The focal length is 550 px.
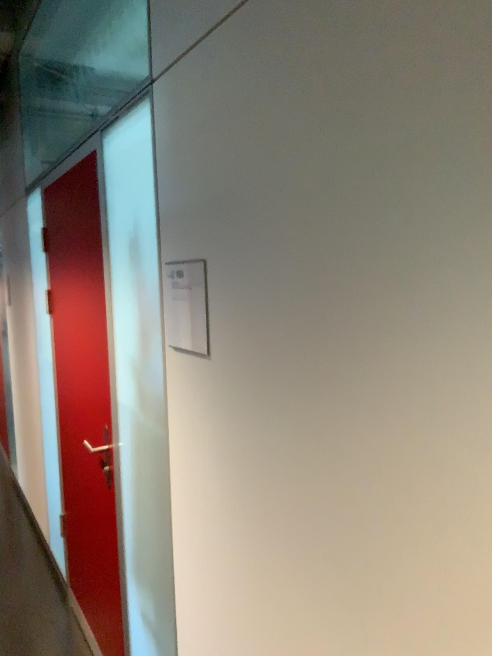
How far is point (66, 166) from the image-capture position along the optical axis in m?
2.31

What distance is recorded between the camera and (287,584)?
99 centimetres

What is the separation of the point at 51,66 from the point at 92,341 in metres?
2.10

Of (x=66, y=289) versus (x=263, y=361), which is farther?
(x=66, y=289)

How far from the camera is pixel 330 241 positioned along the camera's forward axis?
2.69ft

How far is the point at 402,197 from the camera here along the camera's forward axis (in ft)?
2.26

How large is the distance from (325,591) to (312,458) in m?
0.21

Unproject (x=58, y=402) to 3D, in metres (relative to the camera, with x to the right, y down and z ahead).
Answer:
(-0.93, 0.41, 2.75)

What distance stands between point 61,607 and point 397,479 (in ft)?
8.73

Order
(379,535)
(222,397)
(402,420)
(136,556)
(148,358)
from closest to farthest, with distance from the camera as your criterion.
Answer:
(402,420)
(379,535)
(222,397)
(148,358)
(136,556)

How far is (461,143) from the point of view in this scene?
61 cm

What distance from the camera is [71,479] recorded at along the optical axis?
8.18 ft

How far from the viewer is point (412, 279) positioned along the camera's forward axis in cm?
69

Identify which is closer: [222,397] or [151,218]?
[222,397]

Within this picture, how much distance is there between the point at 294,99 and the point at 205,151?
0.33 m

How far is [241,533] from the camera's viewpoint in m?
1.14

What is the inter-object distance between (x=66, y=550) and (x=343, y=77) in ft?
8.58

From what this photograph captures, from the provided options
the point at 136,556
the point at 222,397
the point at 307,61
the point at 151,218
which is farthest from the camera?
the point at 136,556

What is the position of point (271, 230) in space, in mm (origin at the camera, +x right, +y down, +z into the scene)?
(46, -156, 957)

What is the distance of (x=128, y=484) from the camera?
1.79 metres

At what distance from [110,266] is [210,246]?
0.72m

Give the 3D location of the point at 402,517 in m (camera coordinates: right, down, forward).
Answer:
(0.21, 0.26, 0.73)

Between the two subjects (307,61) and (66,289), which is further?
(66,289)
